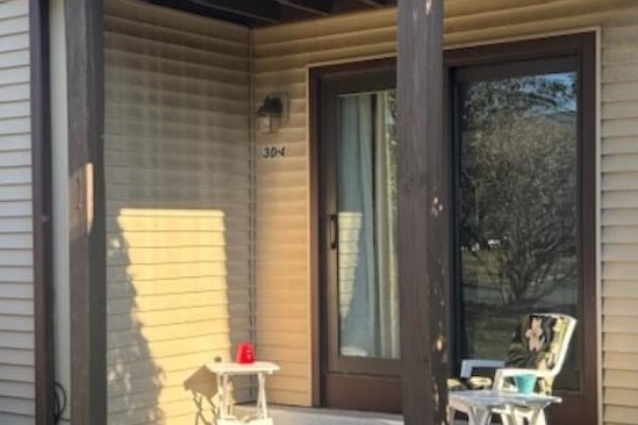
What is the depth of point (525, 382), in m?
4.750
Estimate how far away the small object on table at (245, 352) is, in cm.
591.4
